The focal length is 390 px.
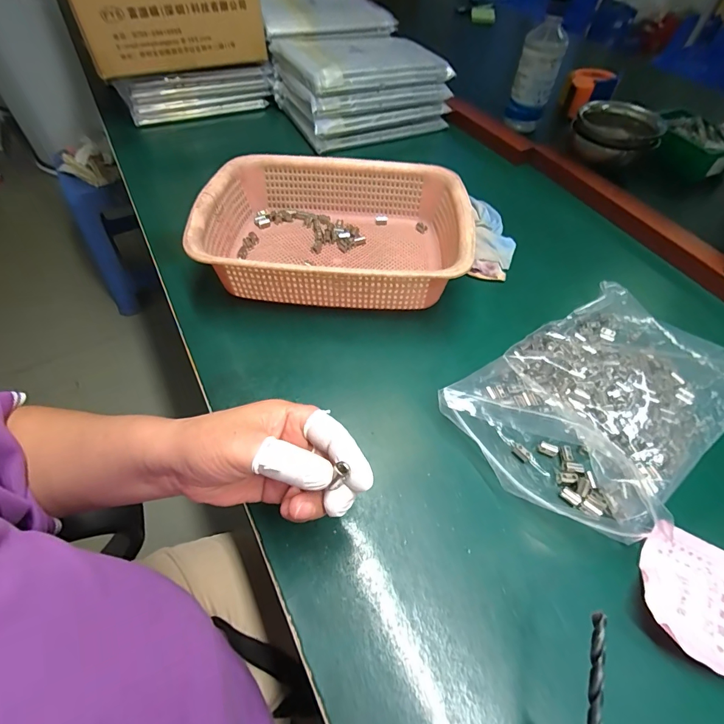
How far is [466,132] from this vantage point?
2.338 ft

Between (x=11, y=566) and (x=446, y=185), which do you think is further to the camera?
(x=446, y=185)

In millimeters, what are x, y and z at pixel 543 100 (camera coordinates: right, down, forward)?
(319, -461, 688)

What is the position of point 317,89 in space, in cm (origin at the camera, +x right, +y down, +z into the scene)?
(-6.7, -41.3, 58.9)

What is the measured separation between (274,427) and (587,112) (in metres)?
0.730

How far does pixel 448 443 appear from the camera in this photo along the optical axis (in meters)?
0.342

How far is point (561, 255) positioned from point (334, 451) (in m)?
0.479

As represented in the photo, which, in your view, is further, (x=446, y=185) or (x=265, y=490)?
(x=446, y=185)

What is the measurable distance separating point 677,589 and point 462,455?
0.170m

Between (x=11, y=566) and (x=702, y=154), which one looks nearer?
(x=11, y=566)

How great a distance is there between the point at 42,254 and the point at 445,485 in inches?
90.41

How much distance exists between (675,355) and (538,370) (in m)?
0.161

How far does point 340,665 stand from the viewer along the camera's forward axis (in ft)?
0.817

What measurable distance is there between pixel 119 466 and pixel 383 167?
0.438 metres

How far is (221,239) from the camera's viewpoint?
0.450 m

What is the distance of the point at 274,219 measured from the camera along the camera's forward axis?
520mm

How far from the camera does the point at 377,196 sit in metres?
0.521

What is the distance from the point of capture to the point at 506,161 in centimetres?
68.8

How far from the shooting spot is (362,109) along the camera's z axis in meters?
0.639

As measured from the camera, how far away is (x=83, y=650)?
0.609 feet

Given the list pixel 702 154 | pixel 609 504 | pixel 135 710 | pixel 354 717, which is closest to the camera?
pixel 135 710

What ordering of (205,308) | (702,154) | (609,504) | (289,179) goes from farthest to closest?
(702,154) > (289,179) > (205,308) > (609,504)

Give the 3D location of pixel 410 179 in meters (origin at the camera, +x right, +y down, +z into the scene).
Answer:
(0.063, -0.235, 0.501)
